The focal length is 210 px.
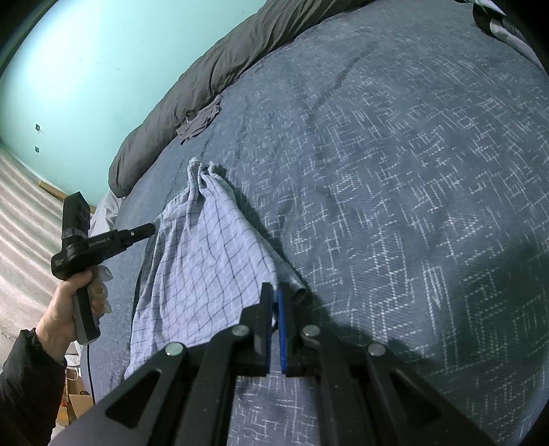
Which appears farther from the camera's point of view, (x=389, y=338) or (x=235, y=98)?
(x=235, y=98)

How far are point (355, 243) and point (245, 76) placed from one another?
692mm

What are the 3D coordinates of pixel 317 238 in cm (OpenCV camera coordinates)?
(2.7, 0.2, 13.2)

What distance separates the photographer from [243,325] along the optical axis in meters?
0.082

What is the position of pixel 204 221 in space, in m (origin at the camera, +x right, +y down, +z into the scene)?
(-0.076, -0.016, 0.219)

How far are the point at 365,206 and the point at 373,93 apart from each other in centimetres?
12.6

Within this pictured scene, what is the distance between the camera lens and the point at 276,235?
0.158 metres

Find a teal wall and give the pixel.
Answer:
(85, 69)

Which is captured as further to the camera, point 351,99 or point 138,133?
point 138,133

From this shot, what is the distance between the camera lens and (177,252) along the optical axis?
9.40 inches

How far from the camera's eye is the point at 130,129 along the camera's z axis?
3.238ft

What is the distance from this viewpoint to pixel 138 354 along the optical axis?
8.06 inches

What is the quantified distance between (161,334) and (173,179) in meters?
0.356

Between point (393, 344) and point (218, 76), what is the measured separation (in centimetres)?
83.0

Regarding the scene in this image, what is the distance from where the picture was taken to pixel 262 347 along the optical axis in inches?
2.86

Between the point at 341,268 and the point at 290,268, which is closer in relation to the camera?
the point at 341,268

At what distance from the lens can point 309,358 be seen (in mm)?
68

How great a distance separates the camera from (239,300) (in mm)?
144
